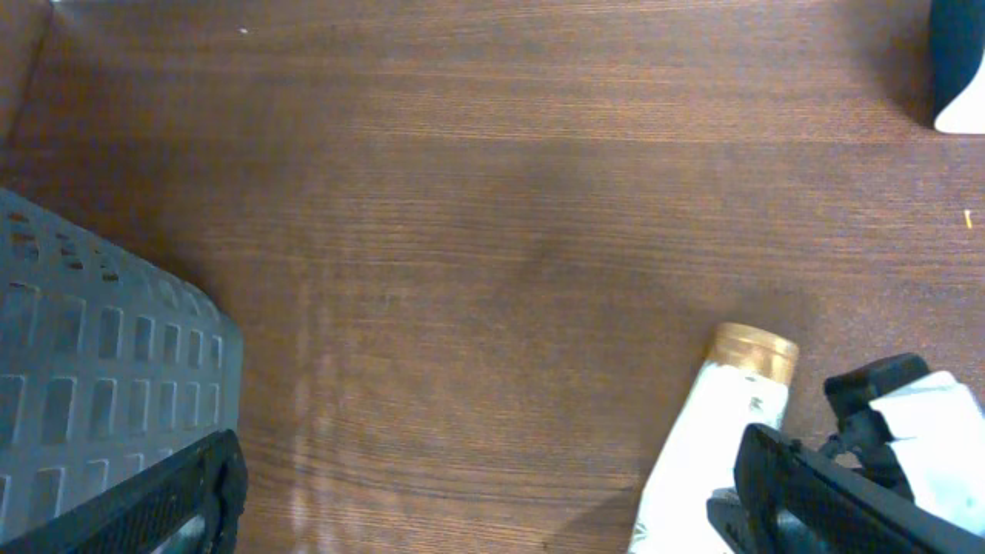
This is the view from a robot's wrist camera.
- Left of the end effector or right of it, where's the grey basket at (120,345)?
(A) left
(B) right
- A
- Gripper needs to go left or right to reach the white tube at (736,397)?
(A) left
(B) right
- B
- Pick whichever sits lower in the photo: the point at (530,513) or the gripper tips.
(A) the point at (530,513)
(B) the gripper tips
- A
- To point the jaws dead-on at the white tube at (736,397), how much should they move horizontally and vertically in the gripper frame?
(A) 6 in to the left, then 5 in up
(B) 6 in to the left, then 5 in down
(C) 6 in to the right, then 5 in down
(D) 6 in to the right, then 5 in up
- C
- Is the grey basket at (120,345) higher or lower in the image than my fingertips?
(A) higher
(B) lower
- A
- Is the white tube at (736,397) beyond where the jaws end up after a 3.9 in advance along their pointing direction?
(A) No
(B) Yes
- B
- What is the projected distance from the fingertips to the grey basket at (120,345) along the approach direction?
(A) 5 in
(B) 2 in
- A
